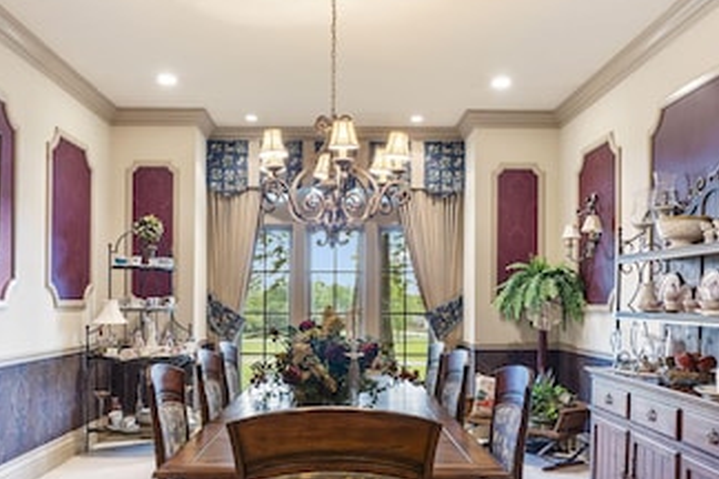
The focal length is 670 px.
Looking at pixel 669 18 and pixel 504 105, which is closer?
pixel 669 18

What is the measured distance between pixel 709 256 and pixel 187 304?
14.4 ft

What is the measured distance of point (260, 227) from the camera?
6.91 m

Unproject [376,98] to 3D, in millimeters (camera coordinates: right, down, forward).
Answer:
(138, -1206, 5970)

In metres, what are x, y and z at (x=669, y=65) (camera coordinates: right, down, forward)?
(1.94, -1.08, 4.37)

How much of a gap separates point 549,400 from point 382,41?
10.1ft

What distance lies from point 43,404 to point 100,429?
82cm

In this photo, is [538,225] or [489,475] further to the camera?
[538,225]

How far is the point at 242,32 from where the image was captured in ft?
14.8

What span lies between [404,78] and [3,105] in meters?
2.90

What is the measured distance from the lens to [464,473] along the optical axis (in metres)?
2.08

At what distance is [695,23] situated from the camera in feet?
13.3

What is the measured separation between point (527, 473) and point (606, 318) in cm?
137

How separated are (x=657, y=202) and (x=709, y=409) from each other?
1780mm

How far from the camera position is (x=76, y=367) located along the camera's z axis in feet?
17.5

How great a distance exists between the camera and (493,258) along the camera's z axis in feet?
20.9

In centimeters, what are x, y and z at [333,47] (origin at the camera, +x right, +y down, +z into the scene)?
(-18, -126, 457)

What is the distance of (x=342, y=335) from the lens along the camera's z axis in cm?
309

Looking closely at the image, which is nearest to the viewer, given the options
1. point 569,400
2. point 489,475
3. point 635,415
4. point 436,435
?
point 436,435

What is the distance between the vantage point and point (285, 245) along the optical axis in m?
7.00

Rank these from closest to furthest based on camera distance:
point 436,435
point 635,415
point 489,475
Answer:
point 436,435, point 489,475, point 635,415

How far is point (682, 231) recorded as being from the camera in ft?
11.9
